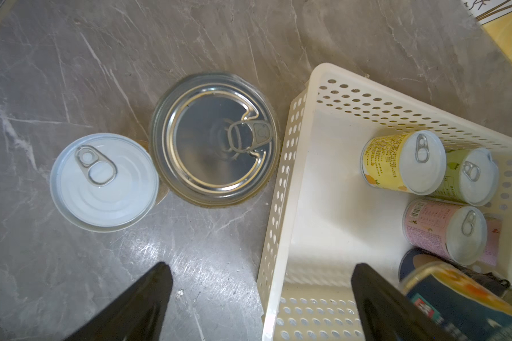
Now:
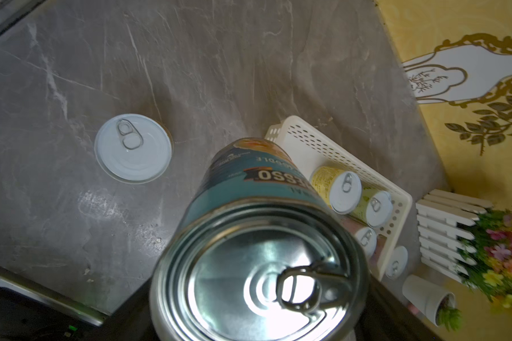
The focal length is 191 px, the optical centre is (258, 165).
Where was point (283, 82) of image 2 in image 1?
[291, 47]
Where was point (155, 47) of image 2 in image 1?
[121, 50]
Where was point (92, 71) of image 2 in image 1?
[53, 101]
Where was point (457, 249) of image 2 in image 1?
out of view
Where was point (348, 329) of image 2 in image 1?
moved
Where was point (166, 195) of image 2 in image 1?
[177, 231]
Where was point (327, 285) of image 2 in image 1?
moved
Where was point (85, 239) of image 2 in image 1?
[90, 313]
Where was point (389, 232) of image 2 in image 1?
[504, 207]
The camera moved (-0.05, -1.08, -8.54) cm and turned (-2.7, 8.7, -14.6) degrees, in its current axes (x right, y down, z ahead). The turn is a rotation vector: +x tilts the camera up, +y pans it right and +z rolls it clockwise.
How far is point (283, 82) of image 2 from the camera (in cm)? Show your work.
Match in image 1: (291, 47)
Lens distortion: small, but non-square pixels can throw off triangulation
Estimated depth ≈ 34.1 cm
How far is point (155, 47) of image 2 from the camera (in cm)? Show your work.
Match in image 1: (121, 50)
Lens distortion: small, but non-square pixels can throw off triangulation
Estimated depth ≈ 26.4 cm
